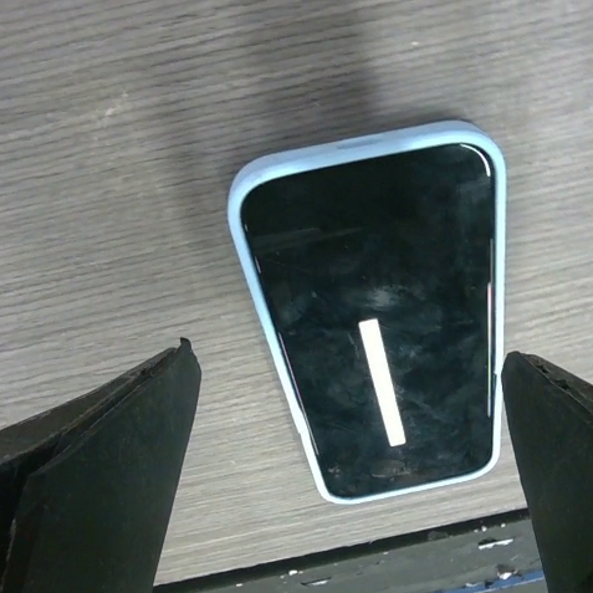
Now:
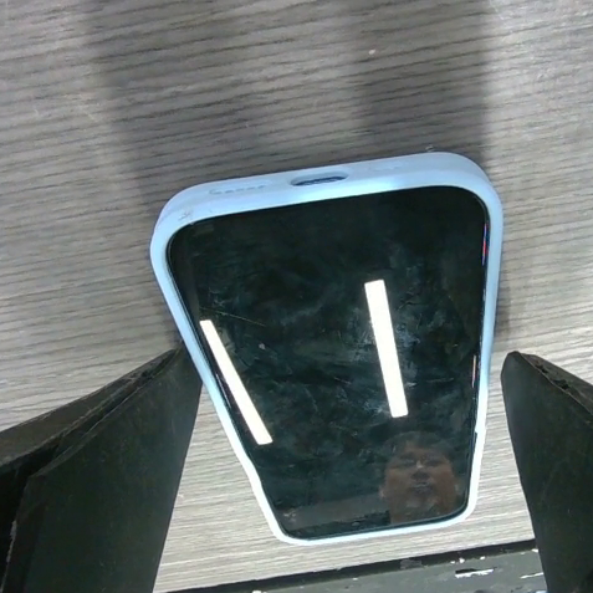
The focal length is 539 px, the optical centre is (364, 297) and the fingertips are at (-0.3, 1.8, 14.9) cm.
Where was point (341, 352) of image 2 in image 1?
[379, 298]
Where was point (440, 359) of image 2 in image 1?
[461, 302]
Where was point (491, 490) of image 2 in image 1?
[510, 448]
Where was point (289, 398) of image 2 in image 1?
[335, 345]
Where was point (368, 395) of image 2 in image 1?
[402, 340]
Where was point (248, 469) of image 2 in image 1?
[302, 420]
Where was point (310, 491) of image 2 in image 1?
[352, 443]
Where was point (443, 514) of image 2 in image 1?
[471, 465]
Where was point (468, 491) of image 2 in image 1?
[491, 441]
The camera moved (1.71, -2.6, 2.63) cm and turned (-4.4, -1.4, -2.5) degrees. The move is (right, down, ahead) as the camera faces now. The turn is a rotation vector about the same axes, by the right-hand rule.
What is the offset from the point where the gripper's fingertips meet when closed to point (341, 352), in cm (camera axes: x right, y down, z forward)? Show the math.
Match in image 1: (379, 298)
Lens distortion: small
With the camera's turn undone = (379, 298) rotated by (4.4, 1.4, 2.5) degrees = (393, 257)
Disparity in y = 257 - 352 = -95 px
Pixels from centre = 257 - 297 = -40 px
Depth = (focal length * move down - pixels from centre * move ahead) / disparity = (539 * (-2.6) - (-40) * 2.63) / (-95) = (-1401.4 - (-105.2)) / (-95) = -1296.2 / (-95) = 13.6 cm
Right of the camera = (x - centre x) * depth / focal length = (341 - 364) * 13.6 / 539 = -0.6 cm
Down from the camera = (y - centre y) * depth / focal length = (352 - 297) * 13.6 / 539 = 1.4 cm
From the fingertips = (right, down, depth) - fingertips = (-0.6, 1.4, 13.6) - (-0.3, 1.8, 14.9) = (-0.3, -0.4, -1.3) cm
Would closing now pinch that exact spot? maybe
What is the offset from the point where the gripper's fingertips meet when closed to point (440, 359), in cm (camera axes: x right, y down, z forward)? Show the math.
Match in image 1: (461, 302)
Lens distortion: small
With the camera's turn undone = (461, 302) rotated by (4.4, 1.4, 2.5) degrees = (475, 265)
Disparity in y = 265 - 359 = -94 px
Pixels from centre = 265 - 297 = -32 px
Depth = (focal length * move down - pixels from centre * move ahead) / disparity = (539 * (-2.6) - (-32) * 2.63) / (-94) = (-1401.4 - (-84.16)) / (-94) = -1317.24 / (-94) = 14.0 cm
Right of the camera = (x - centre x) * depth / focal length = (440 - 364) * 14.0 / 539 = 2.0 cm
Down from the camera = (y - centre y) * depth / focal length = (359 - 297) * 14.0 / 539 = 1.6 cm
From the fingertips = (right, down, depth) - fingertips = (2.0, 1.6, 14.0) - (-0.3, 1.8, 14.9) = (2.3, -0.2, -0.9) cm
Would closing now pinch that exact spot? maybe
